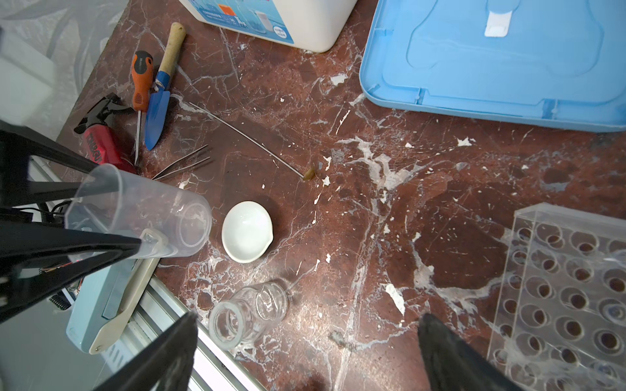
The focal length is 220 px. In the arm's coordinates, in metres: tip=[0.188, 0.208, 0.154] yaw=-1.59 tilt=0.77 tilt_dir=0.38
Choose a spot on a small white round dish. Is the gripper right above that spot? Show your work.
Small white round dish: pixel (246, 228)
Going straight down, the gripper lands at: (352, 281)
Offset right in the image ≈ -0.122 m
Offset up in the image ≈ 0.054 m
Image right, in the arm's axes = (cos(yaw), sin(yaw)) = (cos(-1.59), sin(-1.59)) = (-0.019, -1.000)
Image up, in the arm's axes = (-sin(yaw), cos(yaw)) = (1.000, -0.019)
Move = offset right · image right + offset up · image up = -0.122 · (-0.019, -1.000) + 0.054 · (1.000, -0.019) = (0.056, 0.121) m
Target = tip + move = (0.188, 0.208) + (0.056, 0.121) = (0.244, 0.329) m
Distance to move = √(0.056² + 0.121²) = 0.133 m
Lined up (within 0.02 m)? 0.133 ≥ 0.02, so no
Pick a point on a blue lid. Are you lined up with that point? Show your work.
Blue lid: pixel (542, 74)
Going straight down, the gripper lands at: (352, 281)
Offset right in the image ≈ 0.183 m
Offset up in the image ≈ 0.176 m
Image right, in the arm's axes = (cos(yaw), sin(yaw)) = (cos(-1.59), sin(-1.59)) = (-0.019, -1.000)
Image up, in the arm's axes = (-sin(yaw), cos(yaw)) = (1.000, -0.019)
Move = offset right · image right + offset up · image up = 0.183 · (-0.019, -1.000) + 0.176 · (1.000, -0.019) = (0.173, -0.186) m
Target = tip + move = (0.188, 0.208) + (0.173, -0.186) = (0.361, 0.022) m
Distance to move = √(0.173² + (-0.186)²) = 0.254 m
Lined up (within 0.02 m)? 0.254 ≥ 0.02, so no
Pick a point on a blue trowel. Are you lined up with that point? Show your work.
Blue trowel: pixel (159, 98)
Going straight down, the gripper lands at: (352, 281)
Offset right in the image ≈ -0.302 m
Offset up in the image ≈ 0.264 m
Image right, in the arm's axes = (cos(yaw), sin(yaw)) = (cos(-1.59), sin(-1.59)) = (-0.019, -1.000)
Image up, in the arm's axes = (-sin(yaw), cos(yaw)) = (1.000, -0.019)
Move = offset right · image right + offset up · image up = -0.302 · (-0.019, -1.000) + 0.264 · (1.000, -0.019) = (0.270, 0.297) m
Target = tip + move = (0.188, 0.208) + (0.270, 0.297) = (0.458, 0.505) m
Distance to move = √(0.270² + 0.297²) = 0.401 m
Lined up (within 0.02 m)? 0.401 ≥ 0.02, so no
